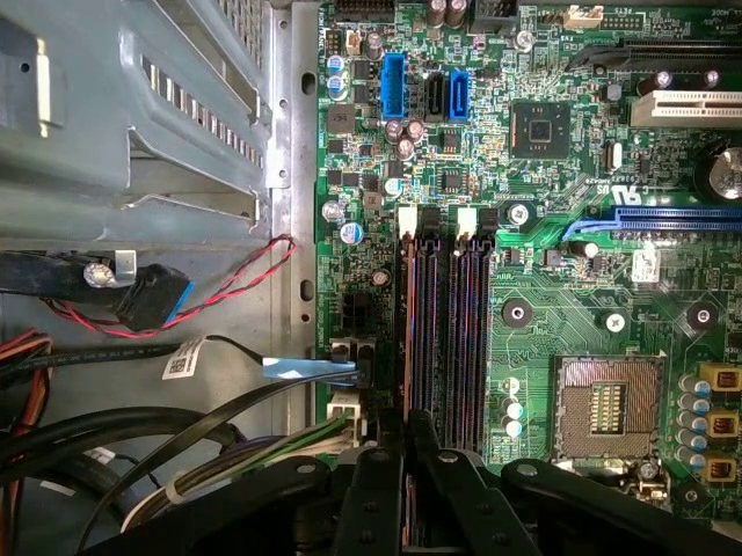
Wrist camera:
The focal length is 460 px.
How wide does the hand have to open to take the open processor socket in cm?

Looks like 4.1 cm.

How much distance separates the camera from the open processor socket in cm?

Around 18.4 cm.

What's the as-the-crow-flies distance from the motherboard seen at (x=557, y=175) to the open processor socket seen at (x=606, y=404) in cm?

Somewhere around 9.4 cm.

